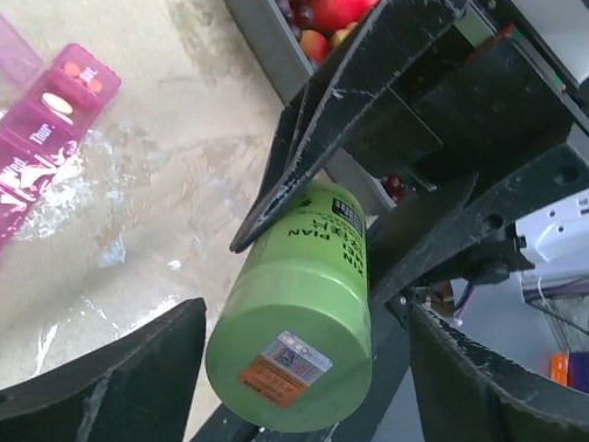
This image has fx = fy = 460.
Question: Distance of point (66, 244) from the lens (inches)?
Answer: 12 inches

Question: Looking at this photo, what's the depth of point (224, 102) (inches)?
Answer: 17 inches

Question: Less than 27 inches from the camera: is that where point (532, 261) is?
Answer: yes

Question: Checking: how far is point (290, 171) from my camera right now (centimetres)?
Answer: 17 centimetres

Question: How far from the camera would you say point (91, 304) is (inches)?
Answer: 12 inches

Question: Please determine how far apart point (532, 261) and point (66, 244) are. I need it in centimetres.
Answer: 43 centimetres

